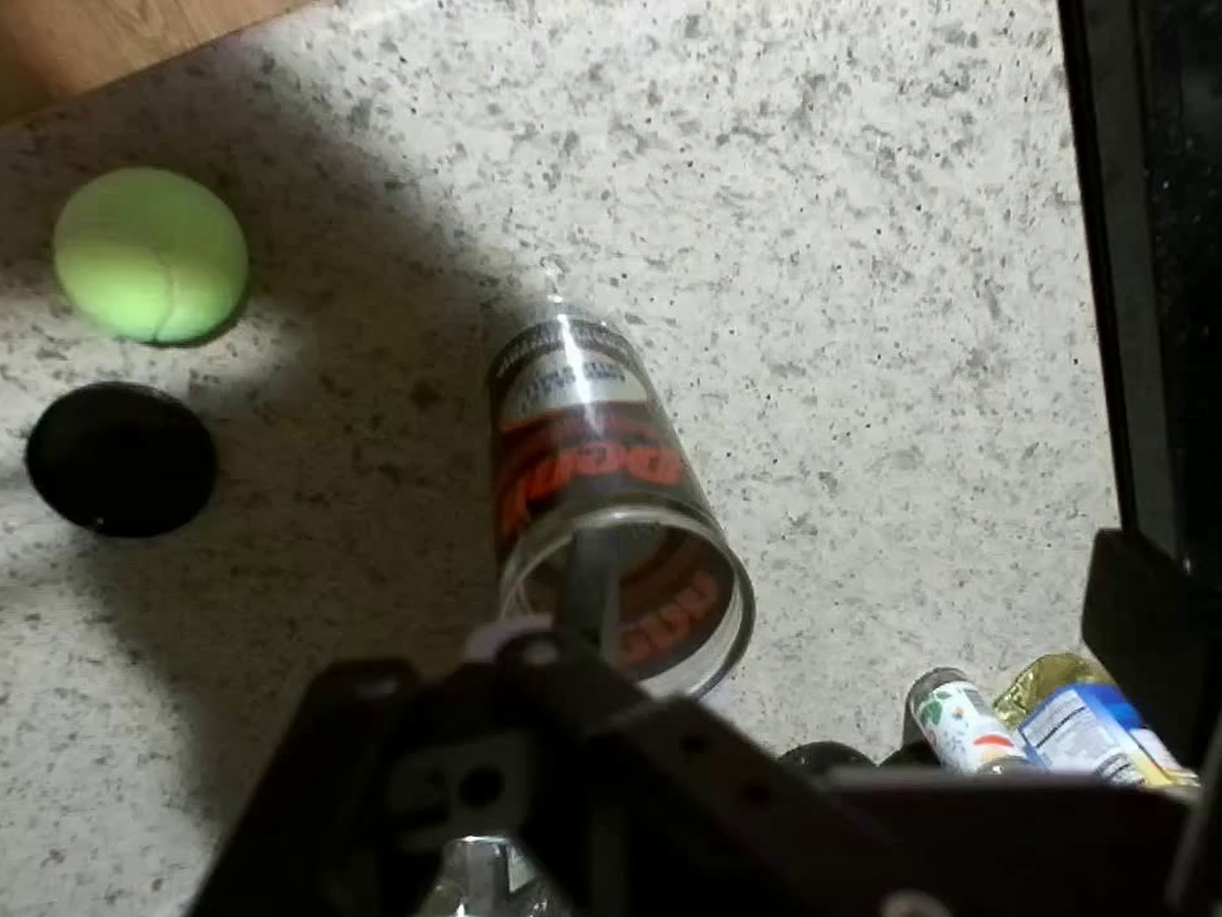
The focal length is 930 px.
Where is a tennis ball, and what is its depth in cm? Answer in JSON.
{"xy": [150, 256], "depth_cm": 34.5}
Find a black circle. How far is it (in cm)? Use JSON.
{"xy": [122, 450], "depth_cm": 42.9}
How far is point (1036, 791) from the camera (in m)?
0.10
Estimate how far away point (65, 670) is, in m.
0.48
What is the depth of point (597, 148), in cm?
42.5
